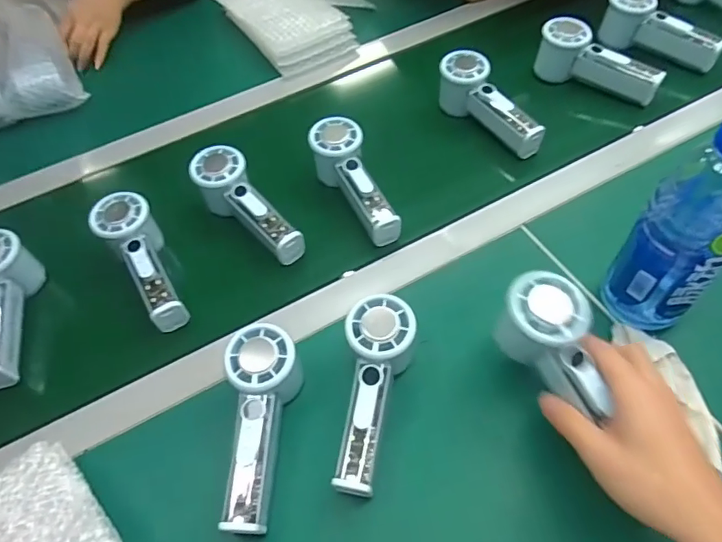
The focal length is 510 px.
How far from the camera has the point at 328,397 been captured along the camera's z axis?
1.499ft

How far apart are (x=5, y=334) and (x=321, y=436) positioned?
1.031 feet

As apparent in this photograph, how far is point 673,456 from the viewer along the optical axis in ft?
1.01

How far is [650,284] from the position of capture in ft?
1.37

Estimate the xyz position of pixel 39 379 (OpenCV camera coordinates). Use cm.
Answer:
(-32.7, 11.0, 52.2)

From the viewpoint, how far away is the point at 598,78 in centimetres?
64.2

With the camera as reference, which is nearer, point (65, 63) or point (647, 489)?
point (647, 489)

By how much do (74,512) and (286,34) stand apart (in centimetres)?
61.6

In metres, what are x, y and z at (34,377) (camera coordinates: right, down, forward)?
(-0.326, 0.106, 0.512)

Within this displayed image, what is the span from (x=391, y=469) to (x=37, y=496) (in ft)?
0.89

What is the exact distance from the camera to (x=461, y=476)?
44.4 centimetres

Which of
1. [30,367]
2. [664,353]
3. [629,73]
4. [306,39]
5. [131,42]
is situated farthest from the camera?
[131,42]

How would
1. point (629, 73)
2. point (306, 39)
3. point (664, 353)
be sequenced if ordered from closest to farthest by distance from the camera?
point (664, 353) < point (629, 73) < point (306, 39)

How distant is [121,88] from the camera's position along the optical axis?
31.05 inches

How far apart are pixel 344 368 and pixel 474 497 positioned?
156 millimetres

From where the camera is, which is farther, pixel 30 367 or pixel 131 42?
pixel 131 42

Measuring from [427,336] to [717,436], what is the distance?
239 mm

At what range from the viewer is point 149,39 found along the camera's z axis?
788mm

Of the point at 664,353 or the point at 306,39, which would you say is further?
the point at 306,39

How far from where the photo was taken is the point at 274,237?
1.709ft

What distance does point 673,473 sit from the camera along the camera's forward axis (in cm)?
30.2

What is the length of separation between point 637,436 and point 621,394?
0.100ft

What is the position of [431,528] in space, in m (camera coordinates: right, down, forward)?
(0.060, 0.217, 0.432)
